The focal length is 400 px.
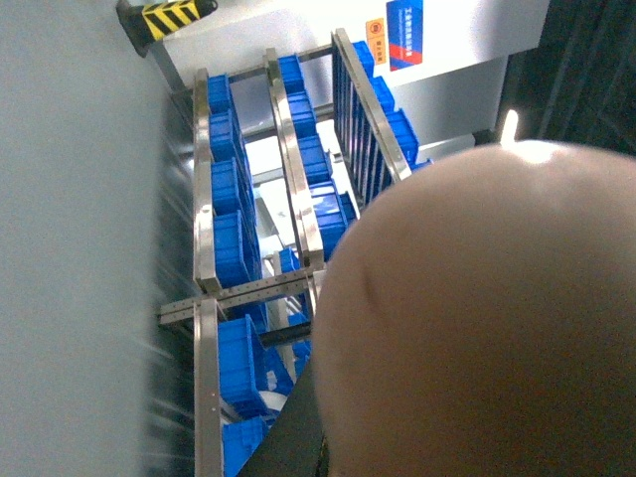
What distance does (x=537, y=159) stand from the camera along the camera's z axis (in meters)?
0.07

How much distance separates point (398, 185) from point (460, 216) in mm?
18

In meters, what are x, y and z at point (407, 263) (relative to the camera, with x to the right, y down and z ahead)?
(0.014, 0.003, 0.071)

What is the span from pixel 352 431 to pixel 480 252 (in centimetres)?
3.9

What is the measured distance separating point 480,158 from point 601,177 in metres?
0.02

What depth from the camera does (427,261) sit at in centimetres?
6.9

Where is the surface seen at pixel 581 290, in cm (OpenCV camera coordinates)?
(3.8, 0.7, 6.0)

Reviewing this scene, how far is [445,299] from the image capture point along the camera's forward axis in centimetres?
6.5

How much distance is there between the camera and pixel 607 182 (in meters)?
0.07

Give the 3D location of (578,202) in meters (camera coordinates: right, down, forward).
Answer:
(0.041, -0.007, 0.065)

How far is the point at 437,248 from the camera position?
6.9cm

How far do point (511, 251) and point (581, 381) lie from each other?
0.02 meters

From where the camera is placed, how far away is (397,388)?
0.220 ft

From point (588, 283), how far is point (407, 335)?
29 millimetres

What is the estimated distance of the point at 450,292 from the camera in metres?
0.07

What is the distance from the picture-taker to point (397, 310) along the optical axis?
0.07 metres

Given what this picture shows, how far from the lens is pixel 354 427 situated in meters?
0.07
